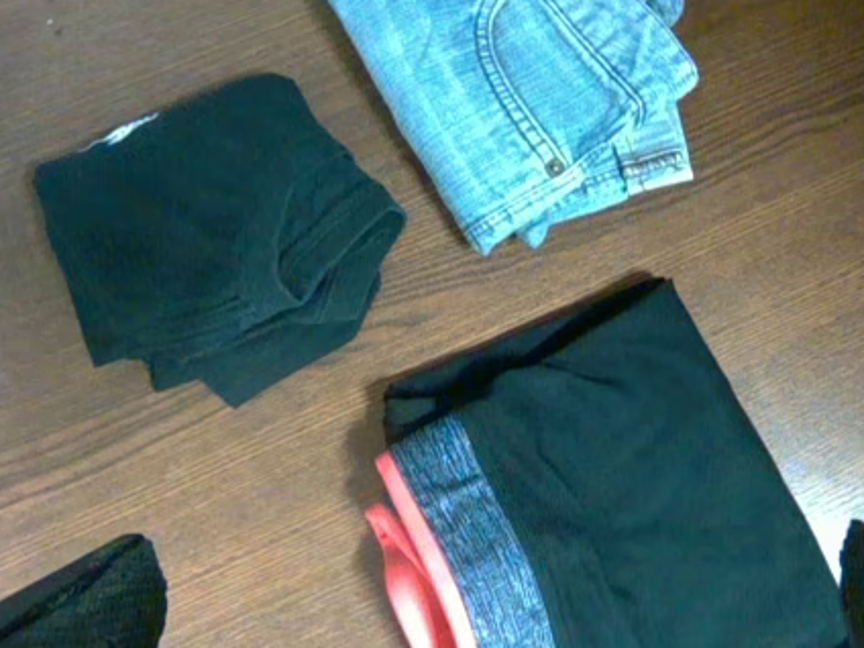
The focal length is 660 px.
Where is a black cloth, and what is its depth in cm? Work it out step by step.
Position in the image: (225, 227)
Edges: (78, 312), (371, 180)
Size in the image = √((371 - 78)² + (312 - 180)²) = 321 px
Real size ≈ 16.3 cm
Depth = focal length · real size / size in the image = 660 · 16.3 / 321 = 33.5 cm
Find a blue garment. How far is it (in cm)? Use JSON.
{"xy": [532, 68], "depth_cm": 35.2}
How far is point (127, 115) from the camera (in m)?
0.381
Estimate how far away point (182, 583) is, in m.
0.337
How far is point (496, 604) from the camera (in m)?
0.293
